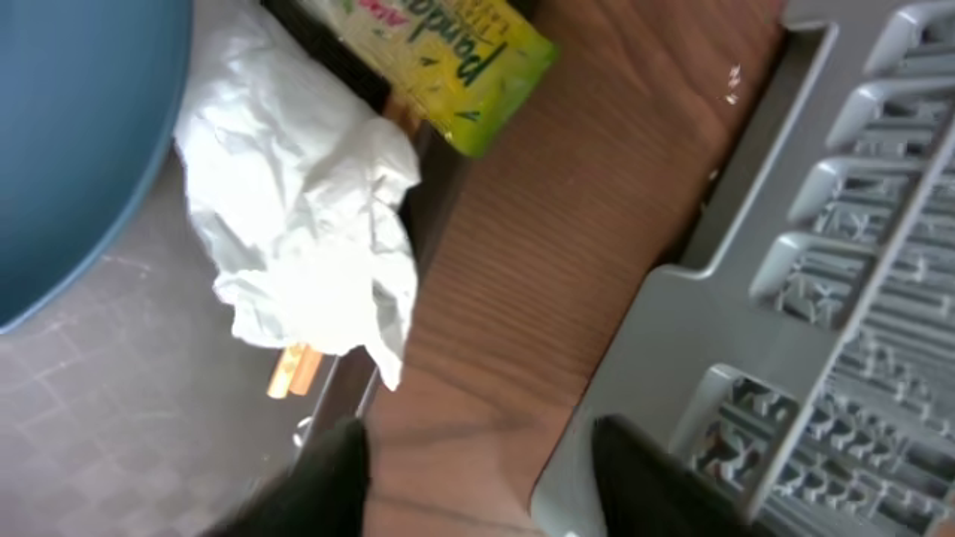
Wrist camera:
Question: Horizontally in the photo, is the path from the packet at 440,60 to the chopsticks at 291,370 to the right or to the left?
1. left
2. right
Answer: 1

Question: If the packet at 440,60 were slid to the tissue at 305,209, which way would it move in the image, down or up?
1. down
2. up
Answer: 1

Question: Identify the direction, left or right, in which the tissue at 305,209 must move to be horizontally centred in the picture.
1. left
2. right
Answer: 2

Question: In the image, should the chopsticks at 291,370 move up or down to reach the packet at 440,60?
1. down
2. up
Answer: 2

